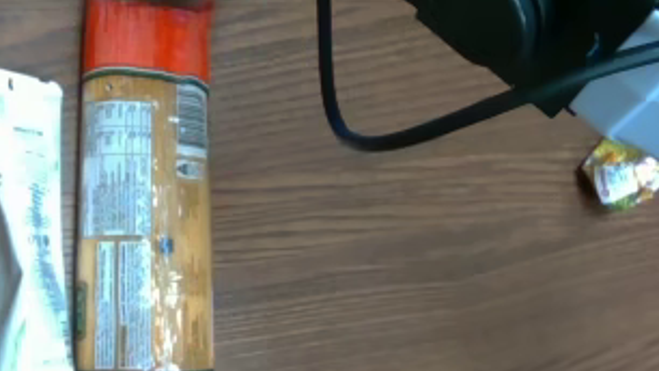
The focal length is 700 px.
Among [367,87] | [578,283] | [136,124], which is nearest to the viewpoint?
[136,124]

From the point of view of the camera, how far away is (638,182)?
1.914 ft

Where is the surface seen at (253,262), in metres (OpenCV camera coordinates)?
(-0.052, 0.051, 0.464)

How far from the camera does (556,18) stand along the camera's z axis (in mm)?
242

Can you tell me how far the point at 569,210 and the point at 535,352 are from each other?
0.392 ft

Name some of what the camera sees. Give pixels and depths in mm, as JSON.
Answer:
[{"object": "small green snack", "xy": [629, 177], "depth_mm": 583}, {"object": "pasta pack", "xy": [145, 281], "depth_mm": 390}, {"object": "tube", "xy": [22, 249], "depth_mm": 349}]

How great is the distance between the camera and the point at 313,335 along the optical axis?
1.554 ft

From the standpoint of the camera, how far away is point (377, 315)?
49.9cm

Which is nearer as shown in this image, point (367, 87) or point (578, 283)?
point (367, 87)

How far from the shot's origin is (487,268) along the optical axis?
551 mm

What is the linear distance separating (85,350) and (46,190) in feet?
0.310

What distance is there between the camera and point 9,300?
0.350 meters

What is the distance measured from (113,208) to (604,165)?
0.388 m

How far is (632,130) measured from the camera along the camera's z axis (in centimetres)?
25.5

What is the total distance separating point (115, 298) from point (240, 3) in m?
0.231

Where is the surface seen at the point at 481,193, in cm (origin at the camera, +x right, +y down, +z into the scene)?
(11.2, 0.7, 56.2)

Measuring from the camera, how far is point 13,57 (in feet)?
1.372
